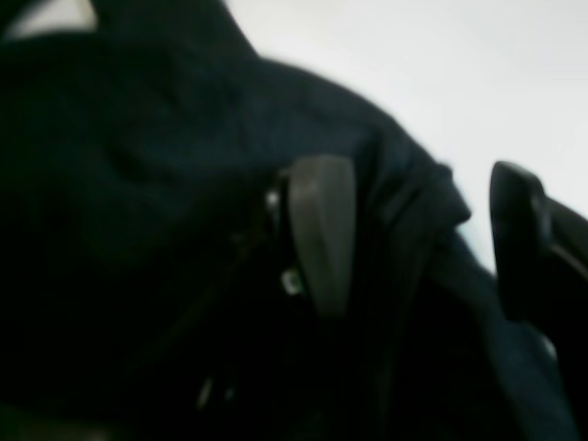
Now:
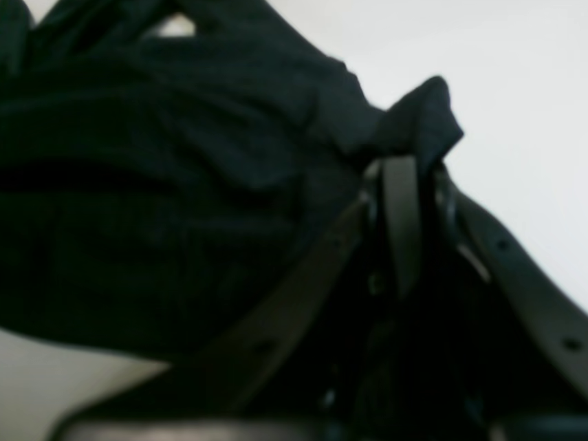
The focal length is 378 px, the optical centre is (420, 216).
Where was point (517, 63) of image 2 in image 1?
out of view
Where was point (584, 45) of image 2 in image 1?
out of view
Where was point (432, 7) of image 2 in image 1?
[526, 39]
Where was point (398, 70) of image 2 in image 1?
[456, 144]
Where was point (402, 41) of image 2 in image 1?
[469, 92]
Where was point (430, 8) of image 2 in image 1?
[521, 40]
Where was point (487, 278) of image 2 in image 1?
on the gripper
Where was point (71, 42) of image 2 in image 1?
out of view
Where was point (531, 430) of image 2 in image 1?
on the gripper
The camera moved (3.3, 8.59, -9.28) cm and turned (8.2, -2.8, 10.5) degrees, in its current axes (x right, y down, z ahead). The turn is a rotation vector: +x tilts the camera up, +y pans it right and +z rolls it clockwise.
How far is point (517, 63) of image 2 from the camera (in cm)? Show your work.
In image 1: out of view, so can't triangulate
Estimated depth ≈ 24.5 cm
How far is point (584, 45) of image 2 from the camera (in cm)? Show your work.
In image 1: out of view, so can't triangulate
Estimated depth ≈ 24.7 cm
